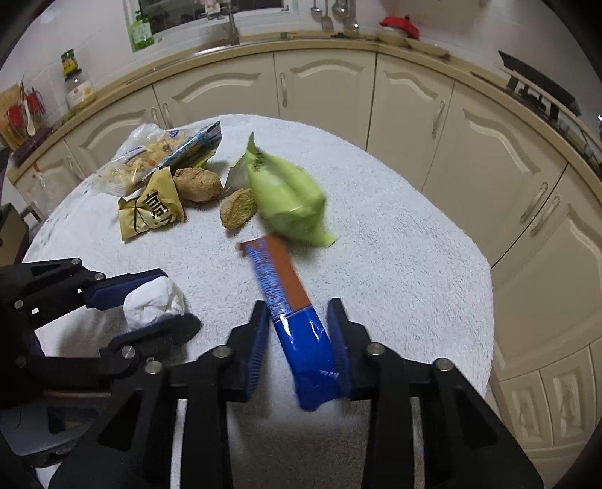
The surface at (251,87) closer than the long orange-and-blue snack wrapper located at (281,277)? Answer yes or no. no
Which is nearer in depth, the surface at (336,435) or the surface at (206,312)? the surface at (336,435)
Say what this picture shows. A black robotic gripper is positioned around a long wrapper on a white-covered table in a kitchen.
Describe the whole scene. A table with a white, fuzzy-looking covering stands in a kitchen, with several packets and two brown, rough lumps on it. Black gripper jaws reach in from the bottom of the view, and another black mechanical part holding something white is at the left. Cream cabinets and a curved-looking countertop fill the background.
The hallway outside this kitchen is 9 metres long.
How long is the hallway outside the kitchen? 9 metres
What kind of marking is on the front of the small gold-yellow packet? Dark printed lettering
